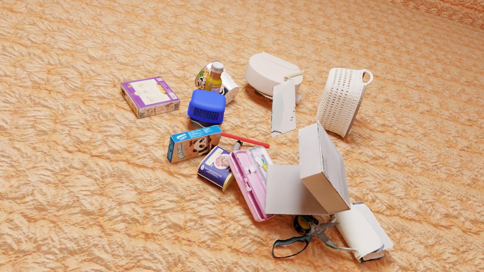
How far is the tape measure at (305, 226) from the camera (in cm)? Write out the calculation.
Opposite edges: (293, 223), (318, 223)
Actual size ≈ 6.9 cm
Apparent size = 318 - 293 = 25 px
Focal length ≈ 350 px
Depth = focal length * actual size / apparent size = 350 * 6.9 / 25 = 96.6 cm
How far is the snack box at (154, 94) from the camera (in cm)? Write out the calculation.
Opposite edges: (120, 83), (178, 108)
Actual size ≈ 20.8 cm
Apparent size = sqrt((178 - 120)^2 + (108 - 83)^2) = 63 px
Depth = focal length * actual size / apparent size = 350 * 20.8 / 63 = 115.6 cm
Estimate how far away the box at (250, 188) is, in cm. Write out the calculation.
Opposite edges: (242, 149), (272, 216)
Actual size ≈ 20.3 cm
Apparent size = sqrt((272 - 242)^2 + (216 - 149)^2) = 73 px
Depth = focal length * actual size / apparent size = 350 * 20.3 / 73 = 97.3 cm
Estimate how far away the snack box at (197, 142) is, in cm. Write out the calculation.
Opposite edges: (168, 150), (220, 138)
Actual size ≈ 15.5 cm
Apparent size = sqrt((220 - 168)^2 + (150 - 138)^2) = 53 px
Depth = focal length * actual size / apparent size = 350 * 15.5 / 53 = 102.4 cm
